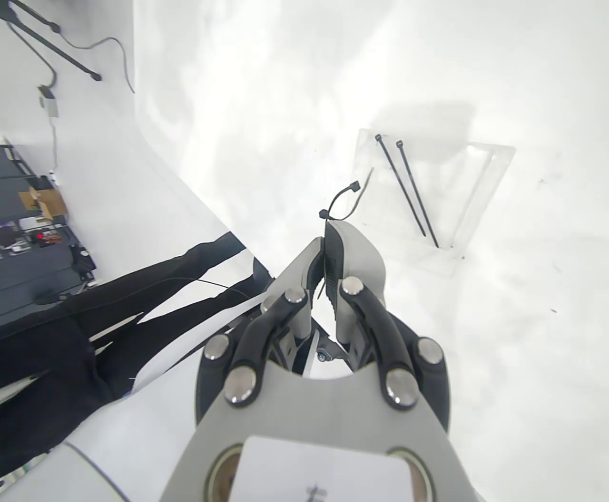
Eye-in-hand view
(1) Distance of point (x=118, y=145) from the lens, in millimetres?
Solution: 1767 millimetres, roughly.
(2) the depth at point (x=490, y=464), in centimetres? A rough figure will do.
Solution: 24 centimetres.
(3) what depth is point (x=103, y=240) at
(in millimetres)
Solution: Maybe 2810 millimetres.
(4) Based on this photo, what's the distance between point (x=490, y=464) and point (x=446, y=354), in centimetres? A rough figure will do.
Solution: Straight line: 15 centimetres.
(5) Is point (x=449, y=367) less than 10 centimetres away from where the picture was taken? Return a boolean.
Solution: False
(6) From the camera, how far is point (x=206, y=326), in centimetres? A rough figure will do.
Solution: I'd estimate 38 centimetres.
